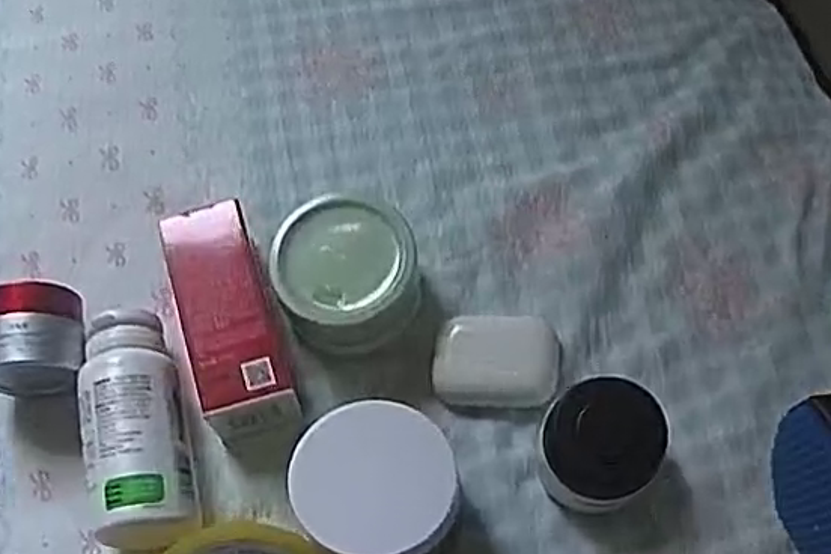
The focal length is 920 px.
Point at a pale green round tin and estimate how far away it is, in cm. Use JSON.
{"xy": [339, 256], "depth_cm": 42.5}
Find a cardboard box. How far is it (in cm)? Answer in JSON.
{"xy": [238, 365], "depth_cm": 39.7}
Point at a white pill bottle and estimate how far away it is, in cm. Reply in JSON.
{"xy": [137, 453], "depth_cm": 36.8}
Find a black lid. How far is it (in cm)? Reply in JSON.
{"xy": [605, 432], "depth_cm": 36.5}
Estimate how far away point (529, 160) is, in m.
0.49
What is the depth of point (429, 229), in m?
0.47
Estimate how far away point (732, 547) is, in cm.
36.2
